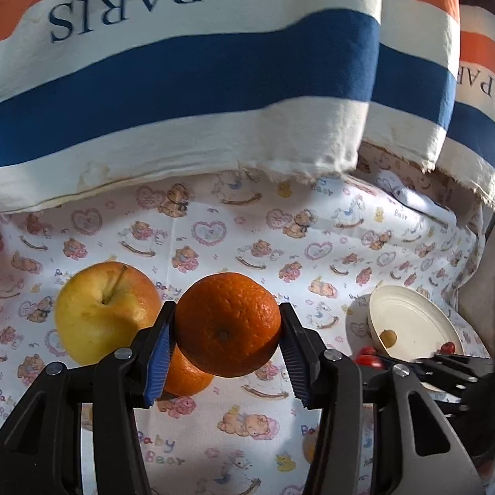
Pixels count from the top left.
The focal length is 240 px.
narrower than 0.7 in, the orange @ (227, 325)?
no
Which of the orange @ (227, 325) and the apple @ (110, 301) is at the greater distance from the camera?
apple
